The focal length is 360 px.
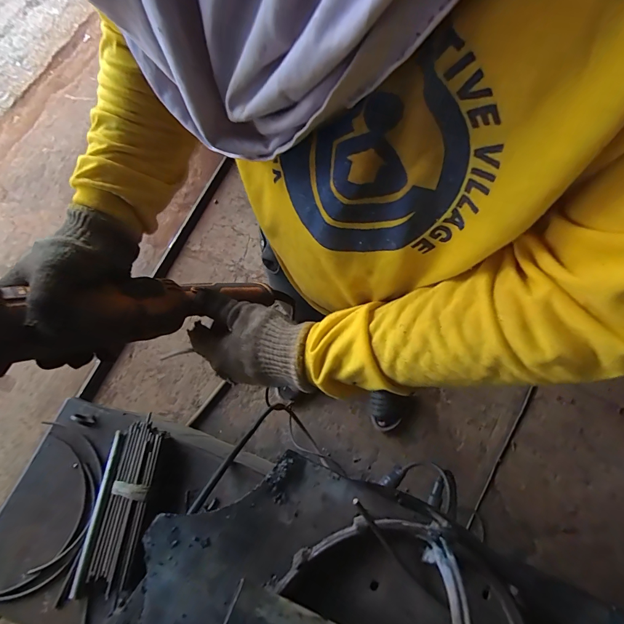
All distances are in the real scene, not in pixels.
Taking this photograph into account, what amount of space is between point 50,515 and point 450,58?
783mm

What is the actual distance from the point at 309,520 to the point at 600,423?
4.232ft

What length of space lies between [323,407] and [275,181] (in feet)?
3.235

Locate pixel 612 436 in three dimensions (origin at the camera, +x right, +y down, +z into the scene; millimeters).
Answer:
(979, 407, 1173)

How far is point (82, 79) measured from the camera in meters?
1.868

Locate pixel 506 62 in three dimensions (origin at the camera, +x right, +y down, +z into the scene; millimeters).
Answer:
(75, -97, 139)

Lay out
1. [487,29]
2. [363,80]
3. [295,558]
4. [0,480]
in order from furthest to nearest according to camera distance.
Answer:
[0,480] > [295,558] > [363,80] > [487,29]

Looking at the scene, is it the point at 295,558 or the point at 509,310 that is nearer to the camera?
the point at 509,310

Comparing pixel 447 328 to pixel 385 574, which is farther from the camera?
pixel 385 574

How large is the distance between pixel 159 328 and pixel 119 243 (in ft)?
0.304

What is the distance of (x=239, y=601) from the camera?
270mm

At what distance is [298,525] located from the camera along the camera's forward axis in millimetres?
325

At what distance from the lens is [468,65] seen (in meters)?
0.149

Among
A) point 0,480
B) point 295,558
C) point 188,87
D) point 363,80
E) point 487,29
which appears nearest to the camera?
point 487,29

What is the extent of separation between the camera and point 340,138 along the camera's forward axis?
220 millimetres

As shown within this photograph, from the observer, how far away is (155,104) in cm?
32.4

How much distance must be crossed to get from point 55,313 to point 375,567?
34.8 cm

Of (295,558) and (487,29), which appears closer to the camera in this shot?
(487,29)

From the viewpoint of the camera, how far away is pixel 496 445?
1.153 metres

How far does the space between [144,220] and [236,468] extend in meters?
0.461

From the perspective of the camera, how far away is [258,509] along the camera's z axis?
327mm

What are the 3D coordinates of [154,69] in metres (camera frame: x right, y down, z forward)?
(-0.124, -0.190, 0.282)

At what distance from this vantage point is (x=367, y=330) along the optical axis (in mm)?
278
